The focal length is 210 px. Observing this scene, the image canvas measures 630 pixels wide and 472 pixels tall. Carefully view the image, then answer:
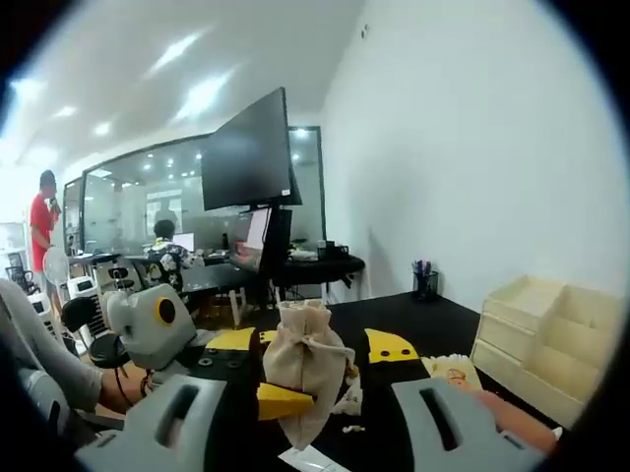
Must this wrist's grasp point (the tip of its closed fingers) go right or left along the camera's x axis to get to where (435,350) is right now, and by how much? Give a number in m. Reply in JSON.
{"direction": "right", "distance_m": 0.255}

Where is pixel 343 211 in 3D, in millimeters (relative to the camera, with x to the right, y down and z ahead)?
(265, -202, 1778)

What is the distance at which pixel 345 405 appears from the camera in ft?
0.720

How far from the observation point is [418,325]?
462mm

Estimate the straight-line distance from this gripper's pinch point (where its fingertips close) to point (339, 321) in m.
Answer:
0.473

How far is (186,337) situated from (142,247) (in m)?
3.187

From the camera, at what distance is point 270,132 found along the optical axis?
0.577 metres

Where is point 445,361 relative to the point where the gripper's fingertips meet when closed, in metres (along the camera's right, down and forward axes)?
(0.234, 0.178, 0.145)

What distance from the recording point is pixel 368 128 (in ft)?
3.703

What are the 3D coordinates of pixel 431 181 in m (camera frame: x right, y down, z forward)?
(0.445, -0.201, 0.669)

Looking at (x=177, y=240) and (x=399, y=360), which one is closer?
(x=399, y=360)

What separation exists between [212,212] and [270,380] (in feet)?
8.394

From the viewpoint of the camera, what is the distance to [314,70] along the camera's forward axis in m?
1.458

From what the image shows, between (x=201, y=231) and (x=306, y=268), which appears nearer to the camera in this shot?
(x=306, y=268)

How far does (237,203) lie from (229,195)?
6.2cm

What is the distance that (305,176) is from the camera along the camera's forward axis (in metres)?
2.469

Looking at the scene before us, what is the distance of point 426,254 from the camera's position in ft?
2.408

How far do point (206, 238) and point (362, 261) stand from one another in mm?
1887

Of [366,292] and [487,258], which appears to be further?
[366,292]

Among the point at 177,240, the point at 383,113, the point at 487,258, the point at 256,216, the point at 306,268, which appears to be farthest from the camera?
the point at 177,240

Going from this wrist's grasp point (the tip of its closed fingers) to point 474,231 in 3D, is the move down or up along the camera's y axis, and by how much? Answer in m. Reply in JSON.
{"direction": "up", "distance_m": 0.066}

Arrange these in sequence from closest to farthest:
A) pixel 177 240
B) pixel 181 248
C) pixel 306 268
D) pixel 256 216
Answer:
pixel 256 216
pixel 306 268
pixel 181 248
pixel 177 240

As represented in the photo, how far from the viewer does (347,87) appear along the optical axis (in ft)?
4.390

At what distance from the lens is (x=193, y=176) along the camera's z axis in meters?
2.324

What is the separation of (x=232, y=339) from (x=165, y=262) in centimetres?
162.5

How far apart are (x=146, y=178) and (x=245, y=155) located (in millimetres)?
2735

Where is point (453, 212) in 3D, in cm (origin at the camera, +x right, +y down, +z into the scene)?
(46.6, -7.4, 57.3)
